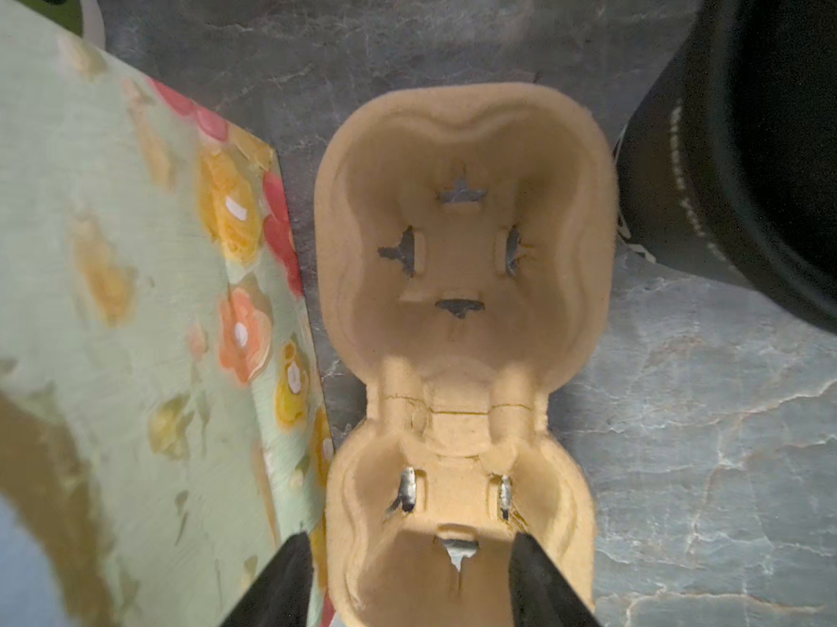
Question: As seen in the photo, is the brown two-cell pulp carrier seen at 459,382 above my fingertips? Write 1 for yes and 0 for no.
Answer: 1

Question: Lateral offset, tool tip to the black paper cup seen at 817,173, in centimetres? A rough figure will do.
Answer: right by 6 cm

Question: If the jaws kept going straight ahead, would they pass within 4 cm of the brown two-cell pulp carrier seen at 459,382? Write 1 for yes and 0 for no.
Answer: 1

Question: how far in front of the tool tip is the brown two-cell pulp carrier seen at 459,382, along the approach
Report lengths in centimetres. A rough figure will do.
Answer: 6 cm

